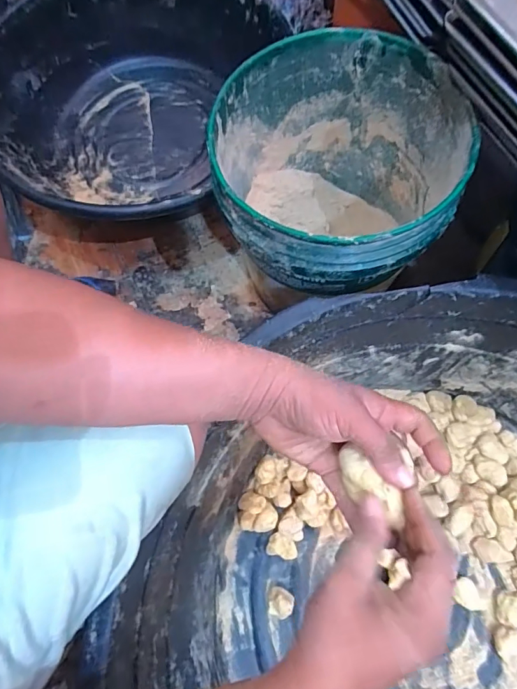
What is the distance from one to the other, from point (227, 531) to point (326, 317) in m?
0.34

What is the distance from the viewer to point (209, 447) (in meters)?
0.48

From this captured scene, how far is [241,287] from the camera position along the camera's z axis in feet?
2.53

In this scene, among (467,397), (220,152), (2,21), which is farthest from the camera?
(2,21)

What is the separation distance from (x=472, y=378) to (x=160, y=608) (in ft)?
1.54

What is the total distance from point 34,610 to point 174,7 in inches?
40.06

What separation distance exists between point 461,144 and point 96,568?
1.744 feet

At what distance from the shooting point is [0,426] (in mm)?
302

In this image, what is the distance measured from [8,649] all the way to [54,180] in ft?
2.59

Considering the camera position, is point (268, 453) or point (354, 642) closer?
point (354, 642)

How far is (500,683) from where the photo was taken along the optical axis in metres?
0.57

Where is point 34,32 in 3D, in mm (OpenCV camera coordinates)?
(-426, -595, 798)

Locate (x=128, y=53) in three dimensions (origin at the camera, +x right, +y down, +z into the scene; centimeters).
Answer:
(-27.5, -61.8, 89.3)

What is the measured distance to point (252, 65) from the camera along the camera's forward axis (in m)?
0.50

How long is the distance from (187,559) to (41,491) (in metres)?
0.27

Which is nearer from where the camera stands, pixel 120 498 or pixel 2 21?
pixel 120 498

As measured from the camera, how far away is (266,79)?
0.53 metres

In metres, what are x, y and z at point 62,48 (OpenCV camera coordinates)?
(-0.394, -0.594, 0.842)

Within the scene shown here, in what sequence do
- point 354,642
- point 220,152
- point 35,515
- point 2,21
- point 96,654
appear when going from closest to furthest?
point 354,642 → point 35,515 → point 96,654 → point 220,152 → point 2,21

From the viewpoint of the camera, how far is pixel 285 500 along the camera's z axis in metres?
0.63

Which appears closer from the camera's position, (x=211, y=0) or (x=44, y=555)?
(x=44, y=555)

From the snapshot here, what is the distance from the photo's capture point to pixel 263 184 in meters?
0.68

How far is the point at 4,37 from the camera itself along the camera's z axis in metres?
0.77
